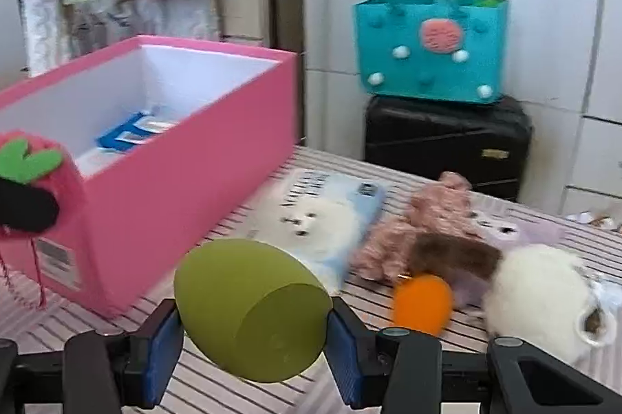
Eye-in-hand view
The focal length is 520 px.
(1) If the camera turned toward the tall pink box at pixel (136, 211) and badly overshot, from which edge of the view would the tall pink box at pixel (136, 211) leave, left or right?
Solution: right
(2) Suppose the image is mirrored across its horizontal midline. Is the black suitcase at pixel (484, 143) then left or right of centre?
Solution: right
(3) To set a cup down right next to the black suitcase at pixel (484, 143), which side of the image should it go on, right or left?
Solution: right
